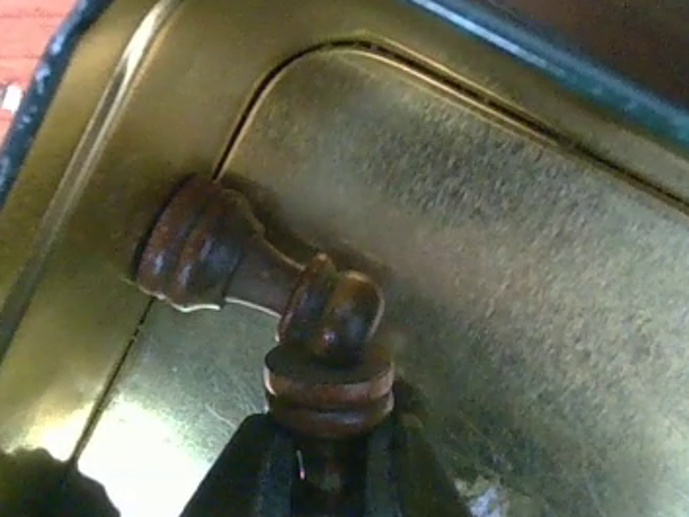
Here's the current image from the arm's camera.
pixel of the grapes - not in this picture
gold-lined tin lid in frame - yes
